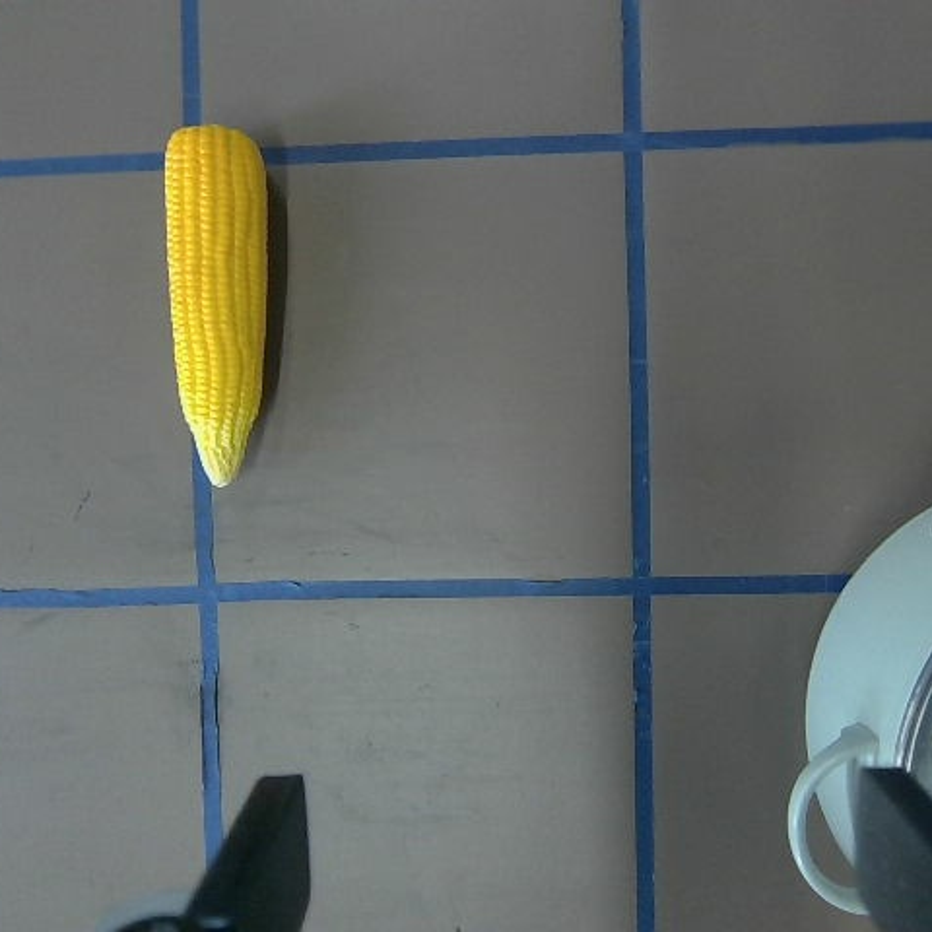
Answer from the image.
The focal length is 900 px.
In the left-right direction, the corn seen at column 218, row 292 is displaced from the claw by 0.156m left.
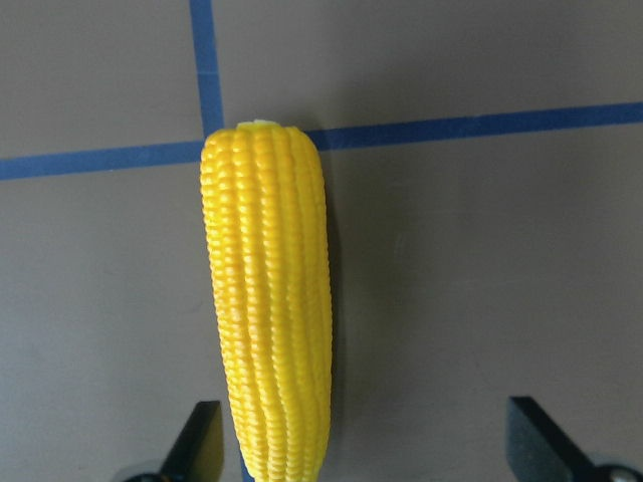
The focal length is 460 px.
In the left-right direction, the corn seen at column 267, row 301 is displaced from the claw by 0.034m left.
